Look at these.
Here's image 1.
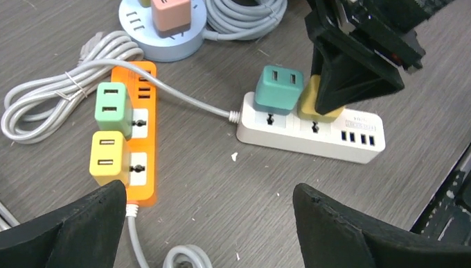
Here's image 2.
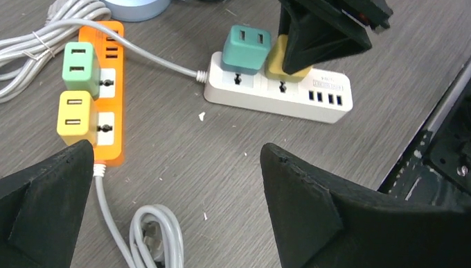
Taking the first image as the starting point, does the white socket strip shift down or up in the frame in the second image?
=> Up.
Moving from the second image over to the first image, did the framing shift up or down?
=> Up.
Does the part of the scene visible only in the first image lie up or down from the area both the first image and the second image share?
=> Up.
